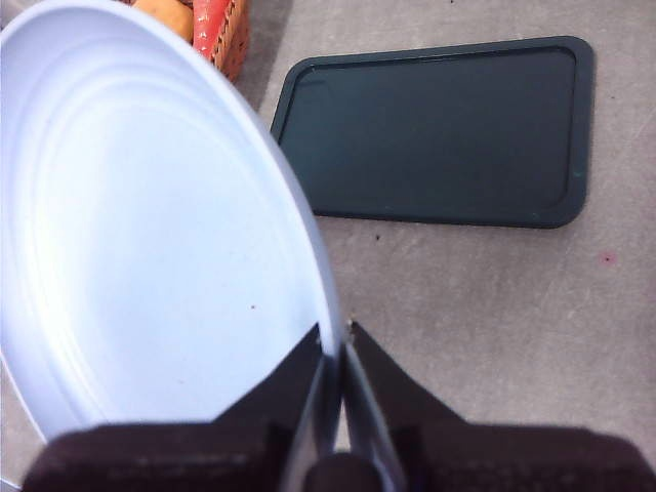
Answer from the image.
> What's the difference between how far the spot at [399, 22] is and how far the spot at [596, 251] is from the camera?
0.133 m
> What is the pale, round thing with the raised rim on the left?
It looks like a plate, tilted up on its side.
> The blue plate at [155, 236] — depth?
0.180 m
> Range to the spot at [325, 131]?
0.427 m
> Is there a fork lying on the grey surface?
No, there is no fork to be seen on the surface.
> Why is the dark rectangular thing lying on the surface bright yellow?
It isn't yellow; it's a dark blue-green.
> Which is the more distant of the spot at [323, 128] and the spot at [404, 263]?
the spot at [323, 128]
